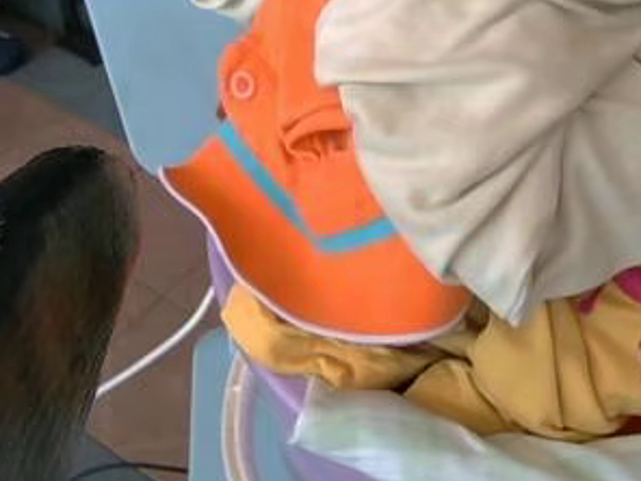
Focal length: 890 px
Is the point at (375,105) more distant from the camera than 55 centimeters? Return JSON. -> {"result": false}
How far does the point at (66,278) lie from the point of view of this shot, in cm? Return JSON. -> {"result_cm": 8.4}
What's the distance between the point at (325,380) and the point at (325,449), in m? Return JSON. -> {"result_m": 0.040}
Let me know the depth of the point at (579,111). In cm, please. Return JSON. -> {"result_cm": 27.7}
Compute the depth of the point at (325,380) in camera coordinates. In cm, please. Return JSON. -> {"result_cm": 34.5}
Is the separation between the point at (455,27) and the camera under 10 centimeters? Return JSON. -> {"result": false}
